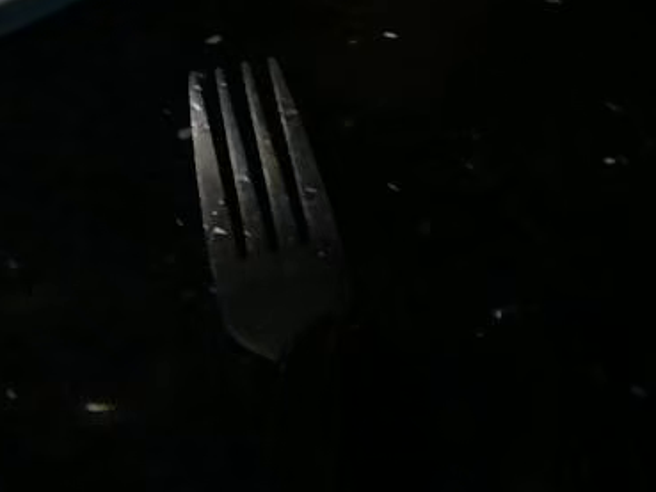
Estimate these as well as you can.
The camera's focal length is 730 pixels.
Figure out whether the point at (319, 77) or the fork at (258, 214) is nearer the camera.
The fork at (258, 214).
How far does the fork at (258, 214) sit from the point at (20, 23)? (in centimeters)
About 9.1 cm.
Say the depth of the point at (340, 254). (in centimeters)
About 11.9 cm.
What's the distance to the point at (308, 295) from the camera position? (in centimeters)
About 11.4 cm.
Depth of the point at (207, 118) from the viewer? (in centimeters)
About 14.1 cm.
How much more distant than the point at (47, 354) is the point at (20, 23)? (in centimeters)
About 5.2 cm.
Can you estimate how far the point at (319, 77) is from the point at (47, 354)? (in centimeters)
About 7.3 cm.
How far is the point at (308, 295) located from the point at (207, 118)? (in centimeters)
About 4.7 cm.
